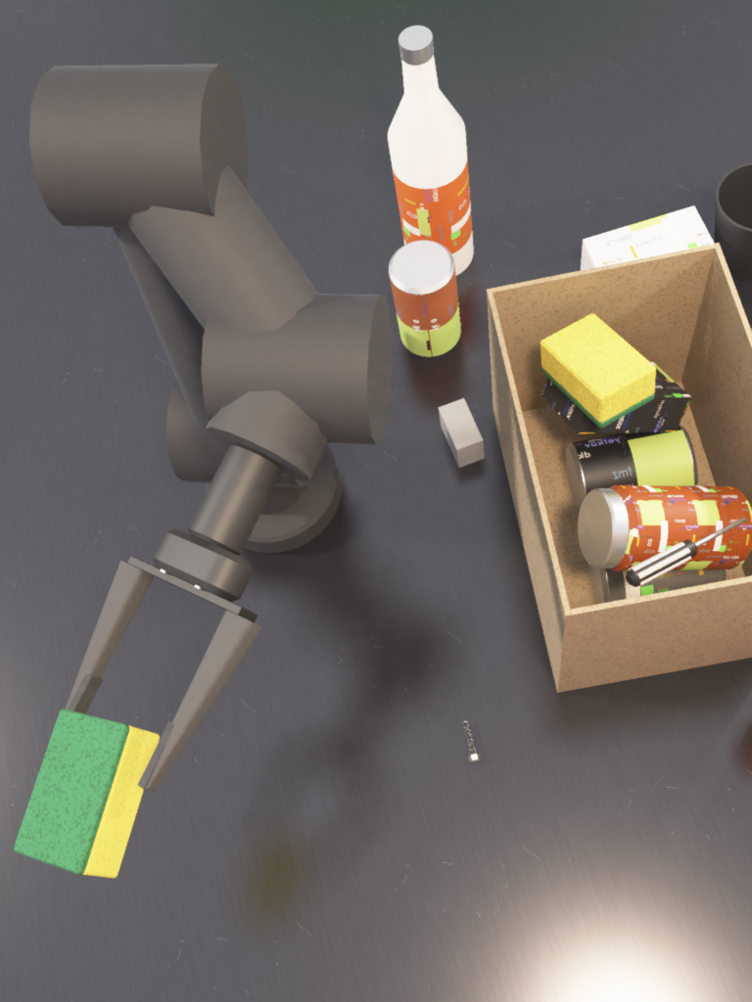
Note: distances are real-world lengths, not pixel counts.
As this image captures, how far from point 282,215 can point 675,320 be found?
502 mm

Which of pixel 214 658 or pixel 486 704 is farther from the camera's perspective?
pixel 486 704

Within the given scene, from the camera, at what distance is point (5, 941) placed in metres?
0.95

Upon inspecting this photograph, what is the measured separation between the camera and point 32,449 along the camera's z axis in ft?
3.82

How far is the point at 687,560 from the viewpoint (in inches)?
33.37

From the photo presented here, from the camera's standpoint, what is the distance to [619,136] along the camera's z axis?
1.25 m

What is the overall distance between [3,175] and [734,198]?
2.896 ft

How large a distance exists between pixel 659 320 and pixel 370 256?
371 millimetres

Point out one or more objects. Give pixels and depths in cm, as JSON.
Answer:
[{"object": "can", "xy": [426, 297], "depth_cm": 105.0}]

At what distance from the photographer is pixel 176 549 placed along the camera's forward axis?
71.8 cm

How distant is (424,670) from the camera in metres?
1.01

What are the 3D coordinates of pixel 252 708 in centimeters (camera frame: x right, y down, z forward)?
(-11.8, 19.8, 101.1)

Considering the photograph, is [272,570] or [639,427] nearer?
[639,427]

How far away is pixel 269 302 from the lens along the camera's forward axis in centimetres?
70.2

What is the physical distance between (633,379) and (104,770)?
51.3 cm

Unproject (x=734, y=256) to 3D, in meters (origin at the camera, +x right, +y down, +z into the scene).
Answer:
(0.373, -0.254, 1.104)

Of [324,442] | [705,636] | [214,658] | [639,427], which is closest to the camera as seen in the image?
[214,658]

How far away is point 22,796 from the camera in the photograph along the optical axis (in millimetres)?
1004
